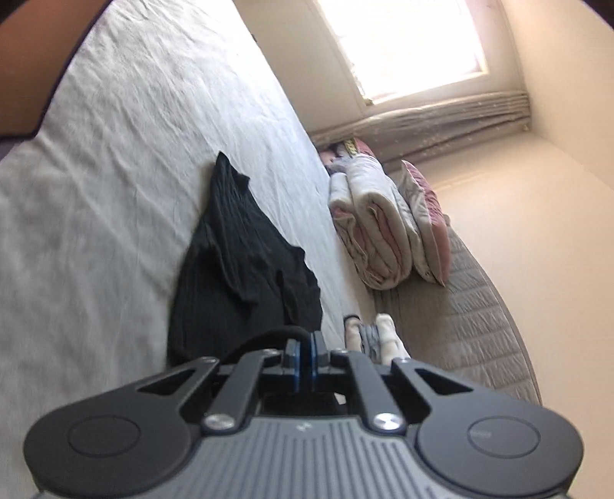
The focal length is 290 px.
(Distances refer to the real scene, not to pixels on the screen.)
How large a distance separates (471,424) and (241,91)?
2.491 ft

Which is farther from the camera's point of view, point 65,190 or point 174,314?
point 174,314

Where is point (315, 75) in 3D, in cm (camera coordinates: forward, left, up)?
(202.8, -10.9, 164.6)

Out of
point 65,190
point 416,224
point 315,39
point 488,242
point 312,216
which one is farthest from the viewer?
point 315,39

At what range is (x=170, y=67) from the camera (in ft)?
1.013

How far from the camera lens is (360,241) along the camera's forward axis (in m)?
1.234

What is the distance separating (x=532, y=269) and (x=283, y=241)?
5.062 ft

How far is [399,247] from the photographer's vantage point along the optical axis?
49.34 inches

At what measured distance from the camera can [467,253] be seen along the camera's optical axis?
4.918 feet

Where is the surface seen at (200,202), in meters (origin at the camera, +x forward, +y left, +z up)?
(0.309, 0.117, 0.078)

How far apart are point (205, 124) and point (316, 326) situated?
39.5cm

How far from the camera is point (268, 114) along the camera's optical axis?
2.540 ft

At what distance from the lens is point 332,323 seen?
0.660m

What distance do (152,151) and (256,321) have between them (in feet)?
0.746

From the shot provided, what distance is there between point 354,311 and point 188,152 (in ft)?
2.499

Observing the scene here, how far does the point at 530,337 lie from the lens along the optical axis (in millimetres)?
1034

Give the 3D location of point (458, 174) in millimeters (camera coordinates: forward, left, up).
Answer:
(2134, -1348, 832)

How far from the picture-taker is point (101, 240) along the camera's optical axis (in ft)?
0.547

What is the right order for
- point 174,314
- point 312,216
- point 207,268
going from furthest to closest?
point 312,216, point 207,268, point 174,314

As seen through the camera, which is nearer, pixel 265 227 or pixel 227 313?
pixel 227 313

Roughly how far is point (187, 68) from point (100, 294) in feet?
1.336

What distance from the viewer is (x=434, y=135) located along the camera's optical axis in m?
2.251

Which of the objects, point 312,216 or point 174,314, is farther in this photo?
point 312,216
